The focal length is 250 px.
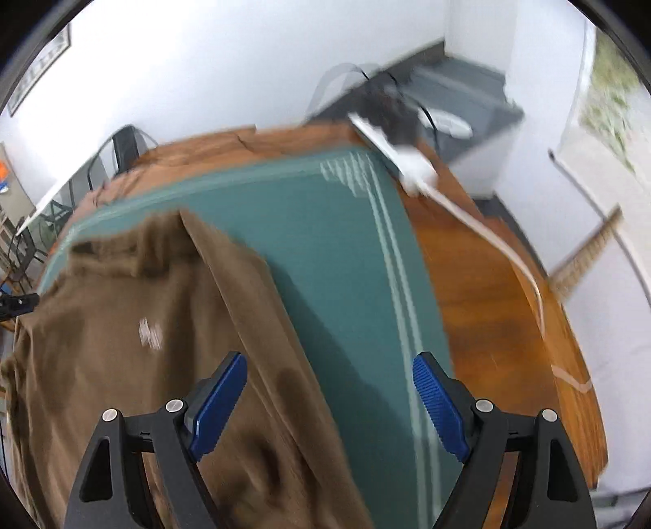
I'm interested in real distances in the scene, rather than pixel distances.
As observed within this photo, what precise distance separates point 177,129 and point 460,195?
1948 millimetres

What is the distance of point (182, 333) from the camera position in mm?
197

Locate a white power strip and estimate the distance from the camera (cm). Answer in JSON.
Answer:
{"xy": [407, 162], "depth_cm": 31.4}

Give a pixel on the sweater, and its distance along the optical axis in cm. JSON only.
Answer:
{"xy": [122, 325], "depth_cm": 20.3}

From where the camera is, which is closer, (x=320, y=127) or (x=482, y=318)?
(x=482, y=318)

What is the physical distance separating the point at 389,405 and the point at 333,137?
1.478 feet

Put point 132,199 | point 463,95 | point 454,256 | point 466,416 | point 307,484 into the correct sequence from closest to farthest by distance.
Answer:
point 466,416, point 307,484, point 454,256, point 132,199, point 463,95

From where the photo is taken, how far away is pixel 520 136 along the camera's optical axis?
0.78 meters

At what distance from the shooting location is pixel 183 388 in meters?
0.17

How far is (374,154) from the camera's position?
37.1cm

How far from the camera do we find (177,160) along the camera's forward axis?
1.464ft

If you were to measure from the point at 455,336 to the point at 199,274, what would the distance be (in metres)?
0.25

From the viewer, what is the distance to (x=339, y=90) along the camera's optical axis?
4.424ft

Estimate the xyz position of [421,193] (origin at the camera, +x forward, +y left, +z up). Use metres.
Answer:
(0.314, -0.127, 0.130)

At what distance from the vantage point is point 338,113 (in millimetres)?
1490

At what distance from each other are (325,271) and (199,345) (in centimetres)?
13.6

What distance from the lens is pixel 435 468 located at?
0.458 feet

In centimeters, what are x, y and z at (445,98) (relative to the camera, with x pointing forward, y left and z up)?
(101.2, -65.6, 107.0)

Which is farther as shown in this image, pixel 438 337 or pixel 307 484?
pixel 438 337

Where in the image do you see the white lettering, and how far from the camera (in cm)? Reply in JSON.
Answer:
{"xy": [150, 333], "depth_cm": 19.8}
